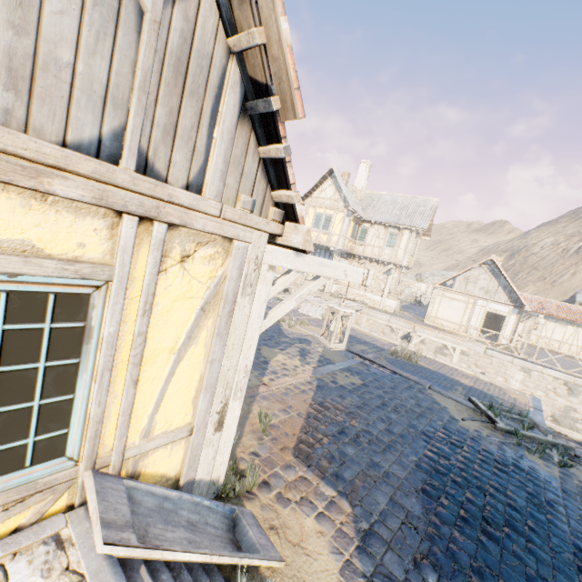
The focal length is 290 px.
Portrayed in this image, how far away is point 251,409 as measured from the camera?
5.20m

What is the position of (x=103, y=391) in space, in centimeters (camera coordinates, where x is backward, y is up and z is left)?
(-202, -70, 130)

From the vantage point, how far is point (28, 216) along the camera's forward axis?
152 centimetres

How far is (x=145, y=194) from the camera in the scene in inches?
74.3

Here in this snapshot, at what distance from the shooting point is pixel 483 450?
5.82 metres

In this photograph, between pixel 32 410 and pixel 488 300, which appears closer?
pixel 32 410

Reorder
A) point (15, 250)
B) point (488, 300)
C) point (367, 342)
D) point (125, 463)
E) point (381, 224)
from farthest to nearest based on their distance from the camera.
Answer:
1. point (381, 224)
2. point (488, 300)
3. point (367, 342)
4. point (125, 463)
5. point (15, 250)

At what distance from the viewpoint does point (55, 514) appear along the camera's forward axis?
6.72 feet

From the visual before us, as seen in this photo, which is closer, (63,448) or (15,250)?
(15,250)

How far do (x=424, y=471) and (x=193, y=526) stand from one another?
3.80 metres

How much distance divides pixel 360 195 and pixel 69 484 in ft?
90.1

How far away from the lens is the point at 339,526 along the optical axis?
3.33 meters

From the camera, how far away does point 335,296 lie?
24656mm

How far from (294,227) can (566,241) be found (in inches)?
3599

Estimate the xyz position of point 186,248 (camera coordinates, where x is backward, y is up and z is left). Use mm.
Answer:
(-2234, 325, 799)

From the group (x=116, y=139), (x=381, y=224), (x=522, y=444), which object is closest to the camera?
(x=116, y=139)

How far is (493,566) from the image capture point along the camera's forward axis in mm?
3330

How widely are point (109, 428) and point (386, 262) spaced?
24387mm

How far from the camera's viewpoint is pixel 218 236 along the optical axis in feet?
7.93

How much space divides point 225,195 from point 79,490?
244 cm

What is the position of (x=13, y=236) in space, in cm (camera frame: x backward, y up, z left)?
(-150, 28, 143)

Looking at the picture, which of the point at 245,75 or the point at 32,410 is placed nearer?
the point at 32,410

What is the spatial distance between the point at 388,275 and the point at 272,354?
19.1 meters
